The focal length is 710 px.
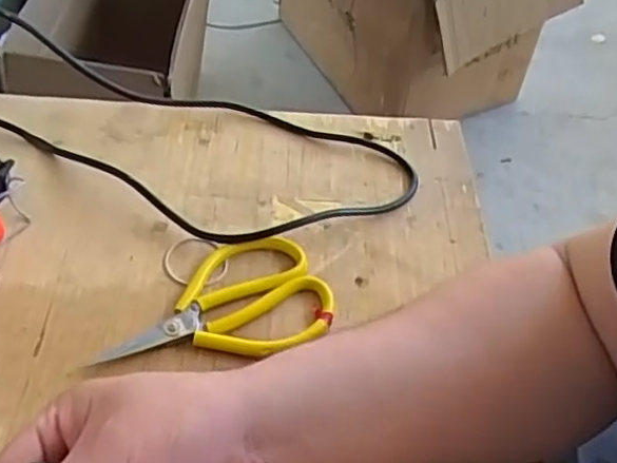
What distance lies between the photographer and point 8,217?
521mm

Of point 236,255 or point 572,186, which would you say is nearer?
point 236,255

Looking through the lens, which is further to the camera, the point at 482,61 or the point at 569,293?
the point at 482,61

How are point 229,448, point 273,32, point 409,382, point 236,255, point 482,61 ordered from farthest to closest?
point 273,32 > point 482,61 > point 236,255 > point 409,382 > point 229,448

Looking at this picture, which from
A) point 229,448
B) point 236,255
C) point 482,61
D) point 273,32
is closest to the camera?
point 229,448

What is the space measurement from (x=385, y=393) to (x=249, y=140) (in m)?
0.304

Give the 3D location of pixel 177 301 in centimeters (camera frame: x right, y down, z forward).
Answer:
(-9.0, 4.8, 48.6)

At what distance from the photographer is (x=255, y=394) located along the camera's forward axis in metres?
0.332

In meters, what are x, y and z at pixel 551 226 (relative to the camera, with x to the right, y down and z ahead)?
(0.546, -0.012, 1.603)

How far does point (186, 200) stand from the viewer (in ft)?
1.800

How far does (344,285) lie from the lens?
51.1cm

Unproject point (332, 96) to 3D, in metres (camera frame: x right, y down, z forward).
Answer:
(0.063, -0.351, 1.833)

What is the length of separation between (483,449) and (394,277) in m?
0.155

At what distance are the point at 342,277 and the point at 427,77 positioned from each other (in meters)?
1.105

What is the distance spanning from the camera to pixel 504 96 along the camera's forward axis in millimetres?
1769

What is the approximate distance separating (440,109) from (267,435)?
1.372 metres

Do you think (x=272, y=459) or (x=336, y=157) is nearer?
(x=272, y=459)

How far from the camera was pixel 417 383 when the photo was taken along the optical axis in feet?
1.228

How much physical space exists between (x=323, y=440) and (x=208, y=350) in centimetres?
13.4

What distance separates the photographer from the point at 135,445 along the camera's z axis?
304 mm

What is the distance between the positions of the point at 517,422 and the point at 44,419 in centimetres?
25.0

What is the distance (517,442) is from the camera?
40.1cm

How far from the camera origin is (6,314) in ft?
1.524
